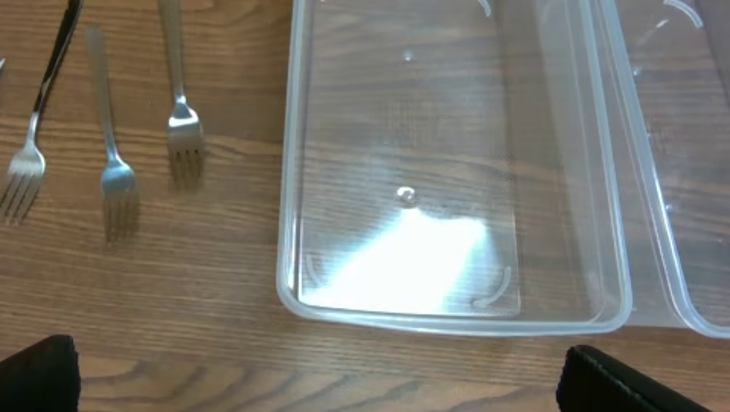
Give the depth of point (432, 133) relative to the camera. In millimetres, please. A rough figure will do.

I'd say 387 mm.

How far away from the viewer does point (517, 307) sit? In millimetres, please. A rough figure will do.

About 359 mm.

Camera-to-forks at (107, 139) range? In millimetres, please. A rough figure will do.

Approximately 341 mm.

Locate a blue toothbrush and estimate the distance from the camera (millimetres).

I can't answer that: there isn't a blue toothbrush in the photo.

